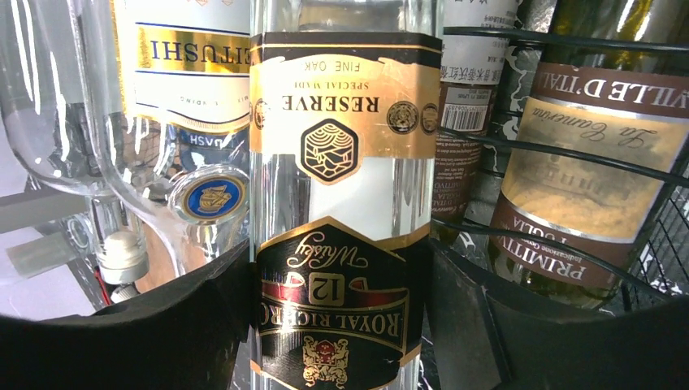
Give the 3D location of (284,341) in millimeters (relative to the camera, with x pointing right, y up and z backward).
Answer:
(-21, -49, -121)

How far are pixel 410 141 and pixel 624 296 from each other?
0.186 m

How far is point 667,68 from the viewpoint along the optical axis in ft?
0.442

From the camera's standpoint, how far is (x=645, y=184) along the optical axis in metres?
0.152

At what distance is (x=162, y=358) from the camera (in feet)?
0.227

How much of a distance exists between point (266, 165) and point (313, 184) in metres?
0.017

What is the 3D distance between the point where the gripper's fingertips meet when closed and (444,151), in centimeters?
8.7

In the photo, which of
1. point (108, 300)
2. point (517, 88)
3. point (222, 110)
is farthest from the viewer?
point (108, 300)

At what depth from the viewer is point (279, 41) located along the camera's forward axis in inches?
4.14

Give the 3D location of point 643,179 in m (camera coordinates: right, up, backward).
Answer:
(0.130, 0.008, -0.151)

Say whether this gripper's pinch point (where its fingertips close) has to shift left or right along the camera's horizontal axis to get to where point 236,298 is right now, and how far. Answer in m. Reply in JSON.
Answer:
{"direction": "left", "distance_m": 0.034}

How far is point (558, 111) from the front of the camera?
0.527ft

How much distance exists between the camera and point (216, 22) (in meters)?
0.134

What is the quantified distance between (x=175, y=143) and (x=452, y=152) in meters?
0.140

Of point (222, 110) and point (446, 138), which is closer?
point (222, 110)

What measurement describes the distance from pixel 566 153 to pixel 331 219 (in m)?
0.101

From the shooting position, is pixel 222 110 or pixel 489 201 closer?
pixel 222 110

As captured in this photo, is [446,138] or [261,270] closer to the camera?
[261,270]

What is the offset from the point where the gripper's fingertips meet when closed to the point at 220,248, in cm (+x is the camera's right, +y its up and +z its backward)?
(-6.9, -0.9, -5.1)

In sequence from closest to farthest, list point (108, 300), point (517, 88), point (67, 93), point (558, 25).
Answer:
point (558, 25) < point (67, 93) < point (517, 88) < point (108, 300)

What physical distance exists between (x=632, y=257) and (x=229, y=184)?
199 mm

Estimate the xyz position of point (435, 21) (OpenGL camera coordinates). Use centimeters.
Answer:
(2.8, 5.5, -10.9)

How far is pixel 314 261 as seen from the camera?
11.4 centimetres

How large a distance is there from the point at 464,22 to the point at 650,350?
0.545 feet

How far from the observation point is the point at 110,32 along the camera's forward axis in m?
0.132

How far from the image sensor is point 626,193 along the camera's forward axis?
0.507 feet

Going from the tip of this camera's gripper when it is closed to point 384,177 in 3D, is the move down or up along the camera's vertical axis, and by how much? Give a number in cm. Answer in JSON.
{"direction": "up", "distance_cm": 2.6}
